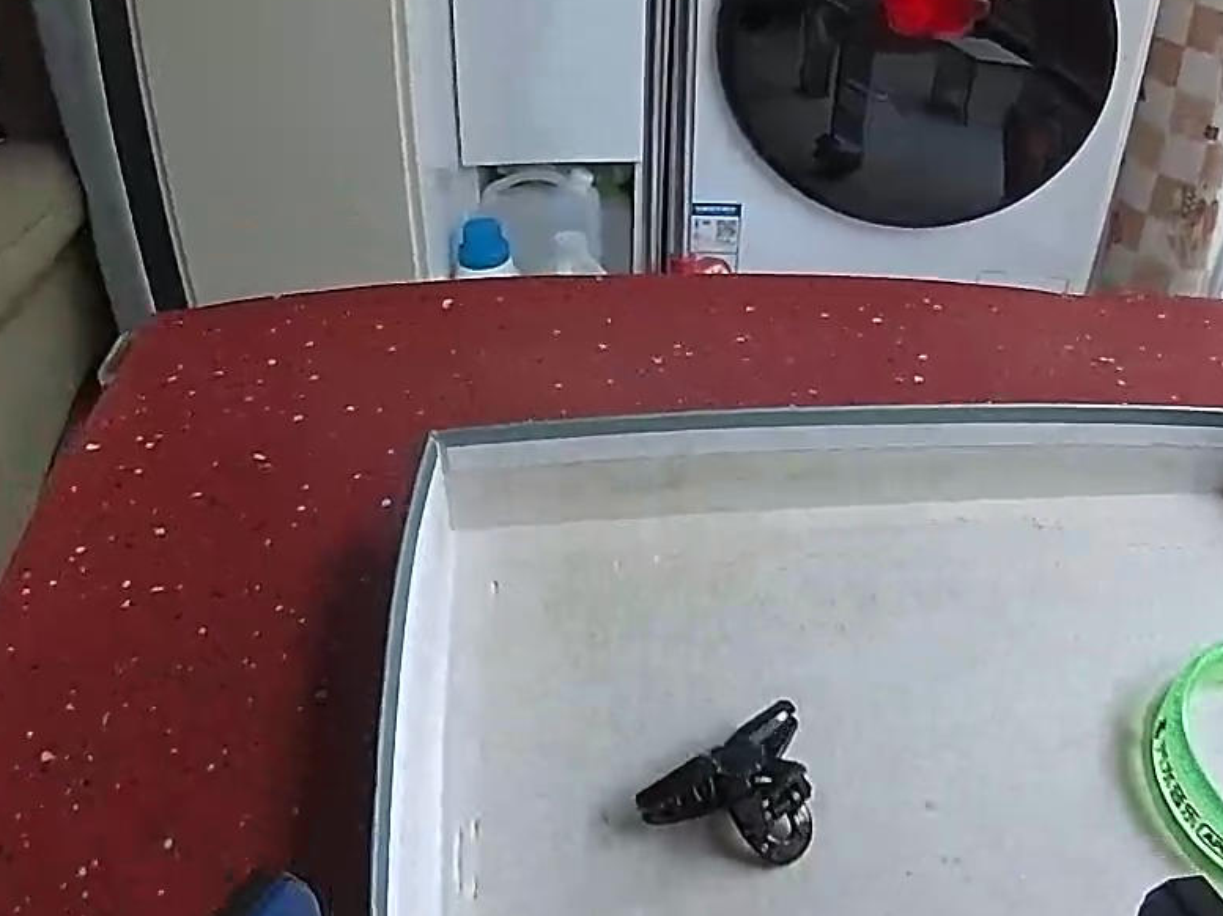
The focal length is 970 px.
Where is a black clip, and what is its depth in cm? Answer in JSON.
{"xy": [742, 776], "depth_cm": 20.5}
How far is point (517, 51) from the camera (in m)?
1.01
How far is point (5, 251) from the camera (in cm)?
63.0
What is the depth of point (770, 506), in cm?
28.8
